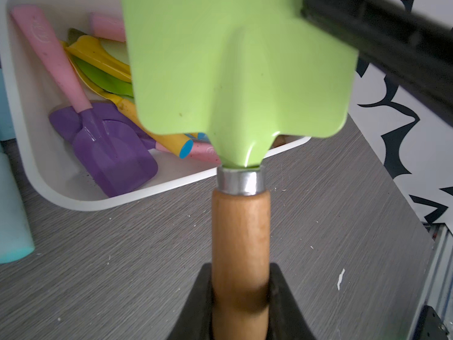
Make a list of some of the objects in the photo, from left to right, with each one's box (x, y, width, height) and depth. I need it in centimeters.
1. purple toy shovel: [11, 5, 147, 192]; 23.8 cm
2. purple toy shovel: [49, 102, 107, 48]; 22.1 cm
3. yellow toy shovel: [66, 35, 65, 47]; 24.2 cm

